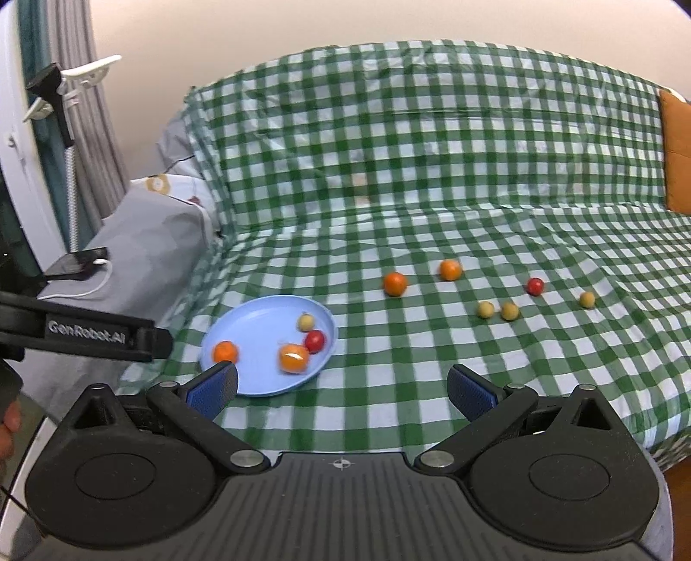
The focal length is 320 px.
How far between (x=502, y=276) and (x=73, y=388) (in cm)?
67.3

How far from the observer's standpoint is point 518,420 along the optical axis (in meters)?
0.070

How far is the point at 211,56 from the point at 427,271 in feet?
2.903

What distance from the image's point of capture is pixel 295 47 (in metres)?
0.722

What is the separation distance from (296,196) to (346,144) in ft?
0.573

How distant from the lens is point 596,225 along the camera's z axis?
1.961ft

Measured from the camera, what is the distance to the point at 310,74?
63.7 cm

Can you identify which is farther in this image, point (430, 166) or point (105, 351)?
point (430, 166)

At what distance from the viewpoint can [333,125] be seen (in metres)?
0.684

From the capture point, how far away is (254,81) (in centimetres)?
65.4

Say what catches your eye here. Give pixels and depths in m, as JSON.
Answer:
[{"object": "red tomato", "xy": [536, 286], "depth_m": 0.454}, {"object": "blue plate", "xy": [255, 324], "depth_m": 0.488}]

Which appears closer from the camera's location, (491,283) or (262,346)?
(262,346)

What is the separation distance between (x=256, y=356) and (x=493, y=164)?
68.1cm

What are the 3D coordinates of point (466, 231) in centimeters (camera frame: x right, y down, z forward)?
(26.3, -12.2, 64.4)

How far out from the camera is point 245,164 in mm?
719

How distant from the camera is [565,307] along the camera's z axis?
425mm

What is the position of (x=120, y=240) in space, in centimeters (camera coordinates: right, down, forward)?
(-39.5, -8.5, 47.4)

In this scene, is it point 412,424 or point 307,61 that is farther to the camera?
point 307,61
